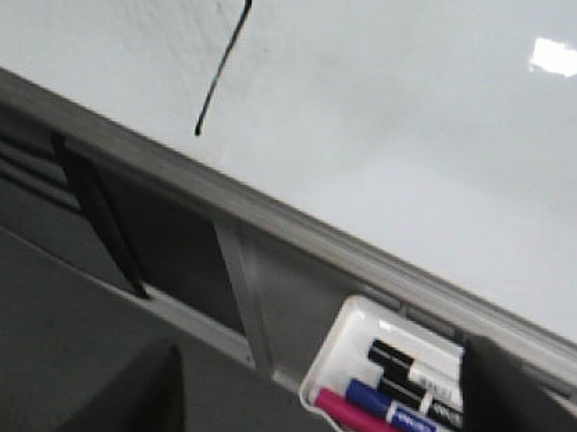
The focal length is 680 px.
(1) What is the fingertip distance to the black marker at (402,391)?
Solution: Approximately 35.5cm.
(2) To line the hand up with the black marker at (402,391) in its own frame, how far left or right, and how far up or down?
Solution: 5.2cm to the right, then 20.9cm down.
